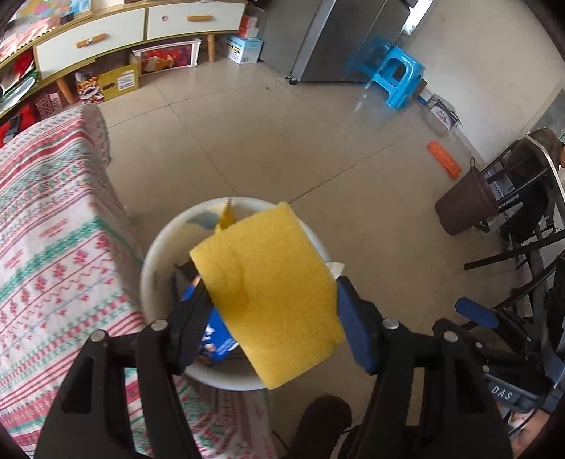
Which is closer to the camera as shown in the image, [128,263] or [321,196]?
[128,263]

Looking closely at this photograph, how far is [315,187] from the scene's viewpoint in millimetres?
694

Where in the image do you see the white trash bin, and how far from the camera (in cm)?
(153, 257), 17.4 cm

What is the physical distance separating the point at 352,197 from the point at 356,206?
0.115ft

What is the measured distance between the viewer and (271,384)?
95 millimetres

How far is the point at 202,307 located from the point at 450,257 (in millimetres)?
1092

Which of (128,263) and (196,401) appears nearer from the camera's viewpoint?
(196,401)

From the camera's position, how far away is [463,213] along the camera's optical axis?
0.771m

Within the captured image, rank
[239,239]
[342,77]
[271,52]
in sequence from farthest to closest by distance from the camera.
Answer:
[342,77], [271,52], [239,239]

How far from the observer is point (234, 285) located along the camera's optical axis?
10.2cm

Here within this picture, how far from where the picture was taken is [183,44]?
0.693 metres

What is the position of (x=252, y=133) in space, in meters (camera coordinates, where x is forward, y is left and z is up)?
(0.718, 0.103, 0.333)

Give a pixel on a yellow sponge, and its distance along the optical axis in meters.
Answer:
(269, 294), 0.103 meters

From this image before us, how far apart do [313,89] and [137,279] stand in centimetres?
121.7

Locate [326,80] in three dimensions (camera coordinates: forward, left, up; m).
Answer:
(1.057, -0.260, 0.855)

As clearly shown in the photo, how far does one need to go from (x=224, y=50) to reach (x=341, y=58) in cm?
67.9

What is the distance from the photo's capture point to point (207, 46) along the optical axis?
0.827 m

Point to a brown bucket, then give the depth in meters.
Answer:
(465, 207), 0.753 meters

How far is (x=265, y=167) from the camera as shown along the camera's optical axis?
0.667 m

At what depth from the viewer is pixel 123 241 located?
21.5 centimetres
